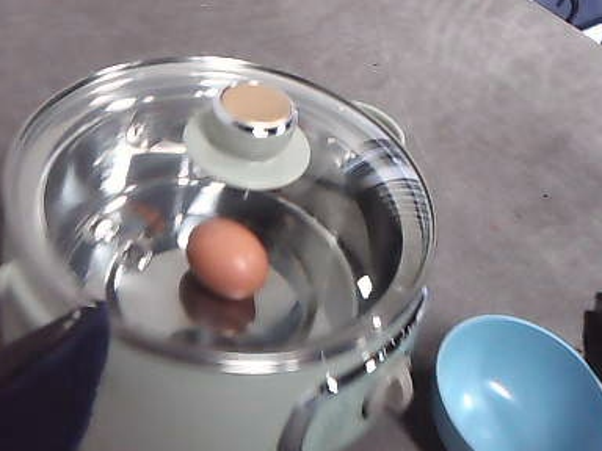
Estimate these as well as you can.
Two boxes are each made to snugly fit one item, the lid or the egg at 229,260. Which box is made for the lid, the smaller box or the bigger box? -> the bigger box
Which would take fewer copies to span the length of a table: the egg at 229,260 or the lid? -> the lid
